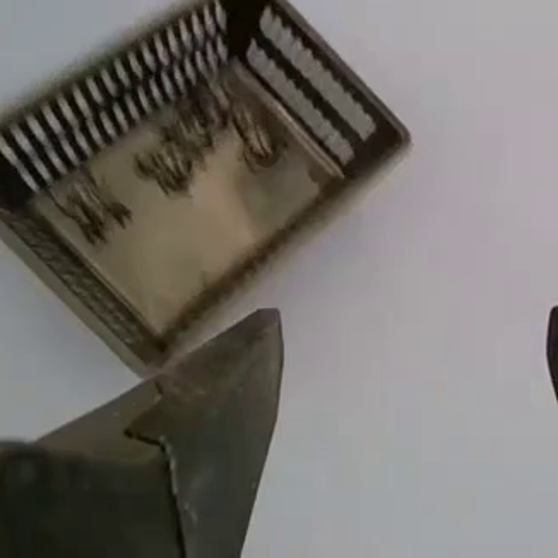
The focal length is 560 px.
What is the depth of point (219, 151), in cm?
28.3
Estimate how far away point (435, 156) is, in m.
0.326
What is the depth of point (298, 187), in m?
0.291
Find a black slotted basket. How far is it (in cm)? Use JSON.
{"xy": [235, 26], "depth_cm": 27.3}
